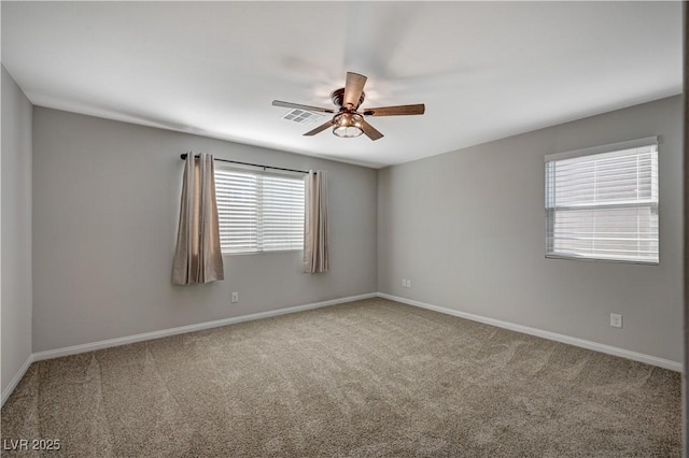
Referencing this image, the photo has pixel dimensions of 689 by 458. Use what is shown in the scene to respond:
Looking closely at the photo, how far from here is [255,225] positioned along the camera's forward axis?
14.6ft

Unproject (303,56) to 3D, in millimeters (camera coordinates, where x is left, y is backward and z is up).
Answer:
(291, -2188, 1212)

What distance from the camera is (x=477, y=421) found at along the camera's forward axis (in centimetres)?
205

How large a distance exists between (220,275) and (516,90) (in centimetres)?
378

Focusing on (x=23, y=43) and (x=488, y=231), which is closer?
(x=23, y=43)

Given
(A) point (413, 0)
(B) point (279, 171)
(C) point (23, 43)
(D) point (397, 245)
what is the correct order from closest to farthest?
(A) point (413, 0) < (C) point (23, 43) < (B) point (279, 171) < (D) point (397, 245)

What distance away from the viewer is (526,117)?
11.0 ft

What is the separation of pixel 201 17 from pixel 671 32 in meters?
2.83

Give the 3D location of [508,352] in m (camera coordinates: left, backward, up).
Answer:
(-1.70, -3.23, -1.28)

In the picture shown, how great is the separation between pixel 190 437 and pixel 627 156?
4.42 m

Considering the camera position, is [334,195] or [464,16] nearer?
[464,16]

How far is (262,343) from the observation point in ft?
11.4

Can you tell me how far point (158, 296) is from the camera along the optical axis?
12.0ft

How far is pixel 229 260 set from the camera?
420cm

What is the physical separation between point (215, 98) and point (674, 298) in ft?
15.0

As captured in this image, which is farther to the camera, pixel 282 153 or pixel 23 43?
pixel 282 153

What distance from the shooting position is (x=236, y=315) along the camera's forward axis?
4.25 metres

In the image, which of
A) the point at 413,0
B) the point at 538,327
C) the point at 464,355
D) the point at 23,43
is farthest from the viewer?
the point at 538,327

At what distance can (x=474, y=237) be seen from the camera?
4.41 m

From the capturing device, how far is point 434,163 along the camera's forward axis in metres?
4.93

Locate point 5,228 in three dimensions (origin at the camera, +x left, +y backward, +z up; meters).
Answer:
(2.56, -2.36, 0.00)

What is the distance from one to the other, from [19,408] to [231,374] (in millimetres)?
1399

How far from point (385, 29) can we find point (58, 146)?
3.35 metres
